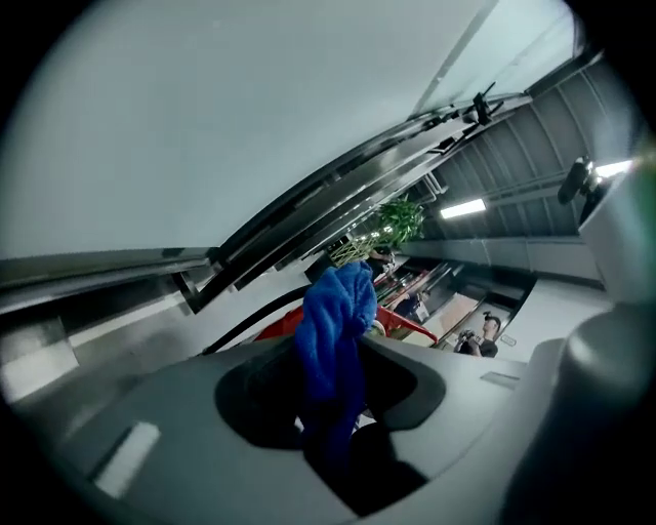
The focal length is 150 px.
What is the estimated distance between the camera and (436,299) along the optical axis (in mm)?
3188

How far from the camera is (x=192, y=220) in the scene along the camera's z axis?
0.20 m

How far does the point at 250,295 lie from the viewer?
0.71 m

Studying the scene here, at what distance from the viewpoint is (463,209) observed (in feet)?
7.82

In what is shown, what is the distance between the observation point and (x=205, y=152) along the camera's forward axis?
0.388 feet

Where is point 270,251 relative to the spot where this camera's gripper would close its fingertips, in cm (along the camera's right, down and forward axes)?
(-12.9, -7.2, 20.6)

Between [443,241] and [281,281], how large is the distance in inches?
159.96

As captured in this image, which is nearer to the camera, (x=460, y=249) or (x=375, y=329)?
(x=375, y=329)

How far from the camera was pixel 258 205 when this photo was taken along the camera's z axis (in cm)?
31.1

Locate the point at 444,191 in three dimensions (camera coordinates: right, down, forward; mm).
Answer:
(2438, -1445, 2603)

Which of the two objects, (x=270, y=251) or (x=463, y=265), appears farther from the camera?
(x=463, y=265)

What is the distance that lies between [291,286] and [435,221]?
13.649ft

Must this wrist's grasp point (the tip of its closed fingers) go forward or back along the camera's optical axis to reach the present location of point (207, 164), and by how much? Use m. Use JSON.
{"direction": "forward", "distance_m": 0.024}

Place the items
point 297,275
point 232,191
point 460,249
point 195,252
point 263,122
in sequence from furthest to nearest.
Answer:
point 460,249, point 297,275, point 195,252, point 232,191, point 263,122

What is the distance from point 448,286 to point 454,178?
244.8cm

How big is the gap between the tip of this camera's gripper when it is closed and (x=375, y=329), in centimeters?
5.1

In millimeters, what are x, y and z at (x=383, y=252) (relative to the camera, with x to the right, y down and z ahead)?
(1001, -138, 2627)

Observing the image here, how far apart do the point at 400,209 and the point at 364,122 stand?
182.9 centimetres

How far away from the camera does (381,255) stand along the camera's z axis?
102.85 inches

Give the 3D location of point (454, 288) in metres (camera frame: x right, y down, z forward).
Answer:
(3.070, 0.678, 3.076)

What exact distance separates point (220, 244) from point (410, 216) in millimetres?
2033

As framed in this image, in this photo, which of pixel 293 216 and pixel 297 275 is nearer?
pixel 293 216

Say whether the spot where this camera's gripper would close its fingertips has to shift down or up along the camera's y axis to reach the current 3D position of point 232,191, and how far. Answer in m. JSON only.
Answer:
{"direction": "up", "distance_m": 0.163}

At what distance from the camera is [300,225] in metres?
0.31

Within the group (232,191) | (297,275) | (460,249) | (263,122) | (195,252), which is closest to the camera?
(263,122)

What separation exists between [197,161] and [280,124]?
107 mm

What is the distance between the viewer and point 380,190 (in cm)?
55.5
